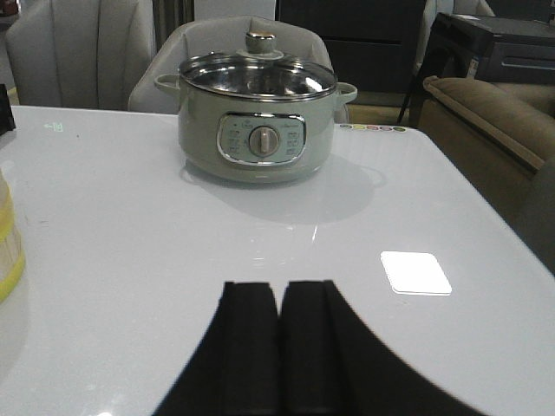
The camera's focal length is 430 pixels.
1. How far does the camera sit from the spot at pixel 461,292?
That's 46.5 cm.
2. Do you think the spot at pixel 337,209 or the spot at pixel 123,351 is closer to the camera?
The spot at pixel 123,351 is nearer the lens.
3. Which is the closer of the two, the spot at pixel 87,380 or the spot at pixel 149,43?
The spot at pixel 87,380 is closer to the camera.
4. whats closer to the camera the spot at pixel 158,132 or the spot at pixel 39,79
Pretty sure it's the spot at pixel 158,132.
